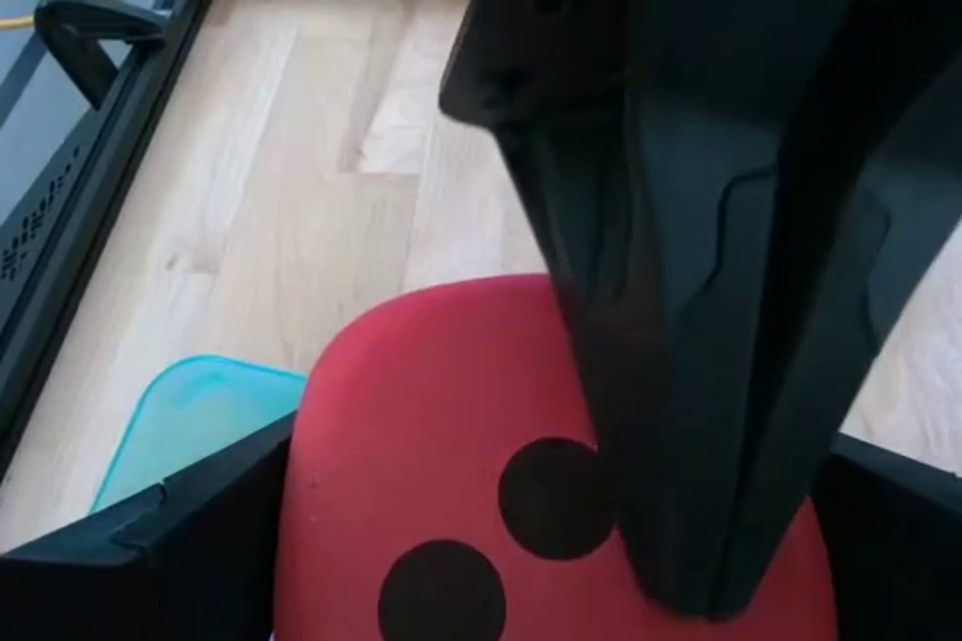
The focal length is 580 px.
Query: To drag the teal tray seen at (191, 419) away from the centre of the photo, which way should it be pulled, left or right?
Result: Left.
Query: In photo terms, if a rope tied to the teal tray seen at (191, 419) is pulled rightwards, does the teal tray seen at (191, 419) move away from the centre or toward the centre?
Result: Toward the centre.
